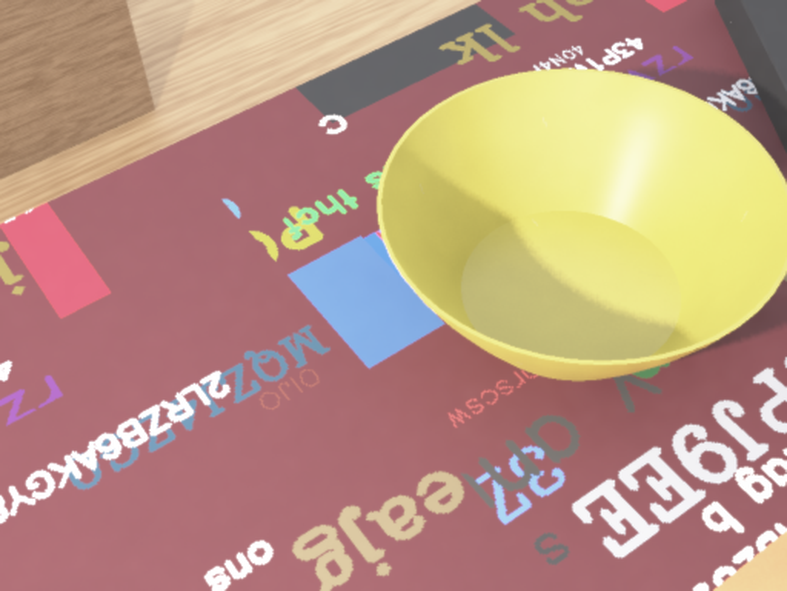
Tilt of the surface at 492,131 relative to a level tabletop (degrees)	60
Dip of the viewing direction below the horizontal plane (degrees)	50
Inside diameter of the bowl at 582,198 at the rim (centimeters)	12.8
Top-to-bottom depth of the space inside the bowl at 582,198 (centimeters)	4.4
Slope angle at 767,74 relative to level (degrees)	89
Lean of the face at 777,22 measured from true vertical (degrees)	90
